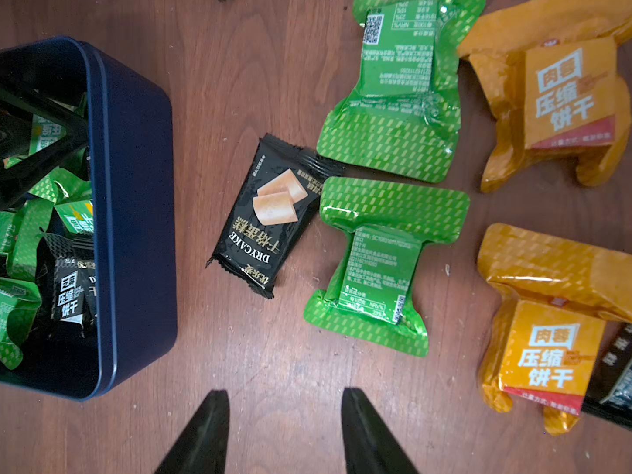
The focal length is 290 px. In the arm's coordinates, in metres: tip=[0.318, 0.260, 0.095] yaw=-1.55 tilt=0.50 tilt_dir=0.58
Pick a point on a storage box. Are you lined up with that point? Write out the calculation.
Storage box: at (135, 210)
Going straight down, the gripper lands at: (331, 328)
Gap right in the picture ≈ -0.108 m
Gap up in the picture ≈ 0.064 m
Picture right, in the arm's axes = (cos(yaw), sin(yaw)) = (cos(-1.55), sin(-1.55)) = (0.021, -1.000)
Picture up, in the arm's axes = (-sin(yaw), cos(yaw)) = (1.000, 0.021)
Move = gap right · picture right + gap up · picture up = -0.108 · (0.021, -1.000) + 0.064 · (1.000, 0.021) = (0.062, 0.109) m
New position = tip + move = (0.318, 0.260) + (0.062, 0.109) = (0.380, 0.369) m
Distance to move = √(0.062² + 0.109²) = 0.125 m
Lined up (within 0.02 m)? 0.125 ≥ 0.02, so no
